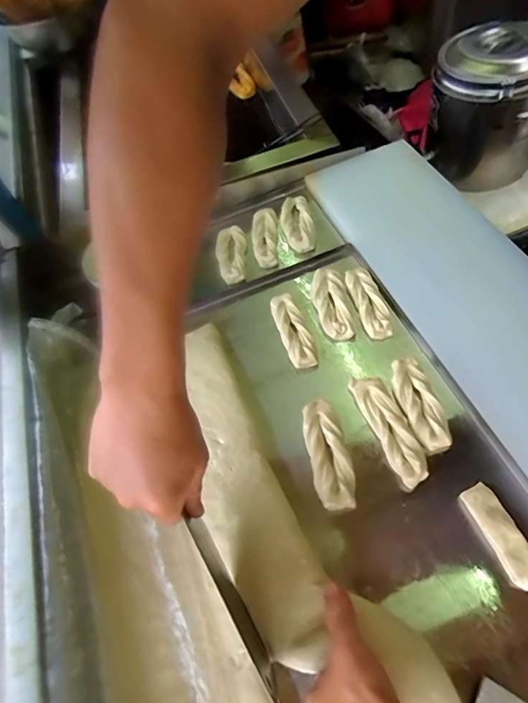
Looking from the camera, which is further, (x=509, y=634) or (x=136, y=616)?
(x=509, y=634)

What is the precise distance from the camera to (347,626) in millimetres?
340

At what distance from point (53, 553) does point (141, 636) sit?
0.115m

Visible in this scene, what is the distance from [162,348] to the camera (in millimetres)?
307

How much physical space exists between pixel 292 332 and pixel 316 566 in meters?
0.293

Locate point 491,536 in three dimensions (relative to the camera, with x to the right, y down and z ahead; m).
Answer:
(0.215, 0.175, 0.413)

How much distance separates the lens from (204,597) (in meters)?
0.415

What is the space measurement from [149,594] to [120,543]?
2.51 inches

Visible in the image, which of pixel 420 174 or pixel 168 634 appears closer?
pixel 168 634

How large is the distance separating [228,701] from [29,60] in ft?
4.756

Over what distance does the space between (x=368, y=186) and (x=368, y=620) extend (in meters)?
0.616

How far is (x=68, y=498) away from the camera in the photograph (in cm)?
44.1

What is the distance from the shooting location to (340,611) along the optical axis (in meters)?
0.355

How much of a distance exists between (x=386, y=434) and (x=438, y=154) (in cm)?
104.9

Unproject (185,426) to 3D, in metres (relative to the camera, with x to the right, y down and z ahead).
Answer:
(-0.060, 0.058, 0.337)

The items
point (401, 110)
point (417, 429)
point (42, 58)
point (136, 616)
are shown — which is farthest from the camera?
point (401, 110)

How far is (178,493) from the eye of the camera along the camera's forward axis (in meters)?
0.332

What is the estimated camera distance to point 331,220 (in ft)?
2.344

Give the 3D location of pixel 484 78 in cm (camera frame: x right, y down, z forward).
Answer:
(53.5, -66.4, 105.3)

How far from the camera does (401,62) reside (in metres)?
1.684

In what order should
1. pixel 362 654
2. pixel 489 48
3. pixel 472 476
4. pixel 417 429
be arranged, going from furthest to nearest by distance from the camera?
1. pixel 489 48
2. pixel 472 476
3. pixel 417 429
4. pixel 362 654

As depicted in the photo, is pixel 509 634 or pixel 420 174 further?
pixel 420 174

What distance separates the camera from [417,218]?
716 mm
